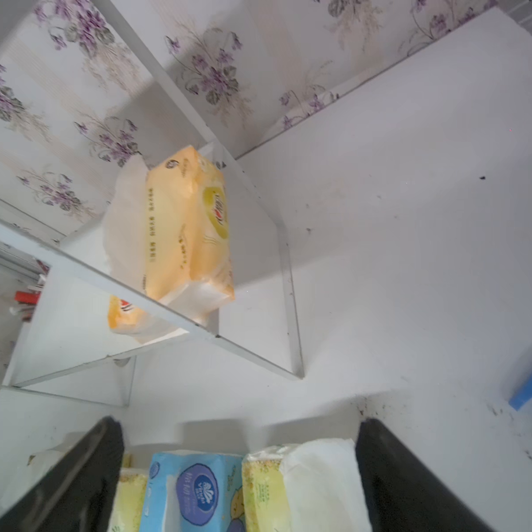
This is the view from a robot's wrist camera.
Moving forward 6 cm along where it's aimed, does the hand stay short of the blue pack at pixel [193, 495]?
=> yes
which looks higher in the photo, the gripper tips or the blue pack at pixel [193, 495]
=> the gripper tips
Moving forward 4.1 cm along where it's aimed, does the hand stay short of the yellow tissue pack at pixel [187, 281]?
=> yes
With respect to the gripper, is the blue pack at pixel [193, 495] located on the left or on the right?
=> left
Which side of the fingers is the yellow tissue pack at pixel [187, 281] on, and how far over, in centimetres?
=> left: 3.0 cm
